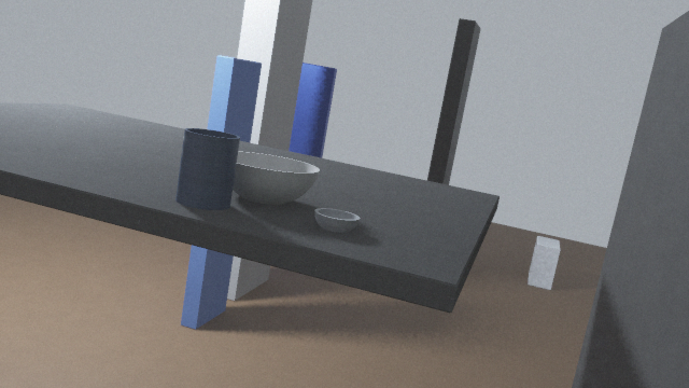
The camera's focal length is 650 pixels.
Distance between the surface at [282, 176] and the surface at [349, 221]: 113 millimetres
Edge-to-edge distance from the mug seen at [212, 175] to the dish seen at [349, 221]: 104 millimetres
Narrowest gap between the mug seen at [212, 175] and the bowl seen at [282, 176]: 6 millimetres
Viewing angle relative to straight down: 80 degrees
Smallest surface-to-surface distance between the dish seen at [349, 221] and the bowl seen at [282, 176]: 53 millimetres
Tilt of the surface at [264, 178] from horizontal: 73 degrees
